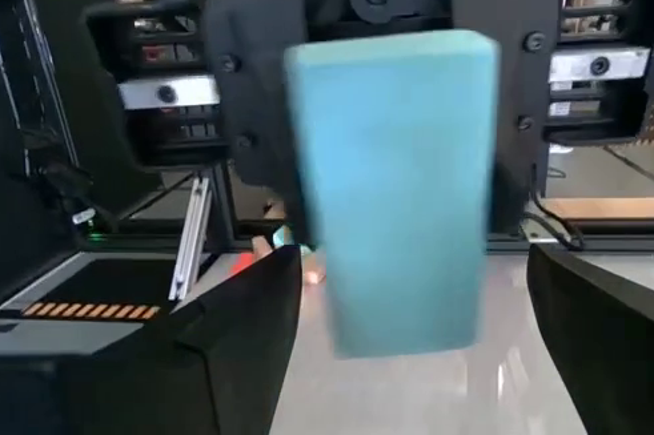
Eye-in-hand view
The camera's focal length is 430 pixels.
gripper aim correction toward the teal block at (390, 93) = left 0.7 centimeters, up 4.7 centimeters
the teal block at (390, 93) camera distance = 6.3 centimeters
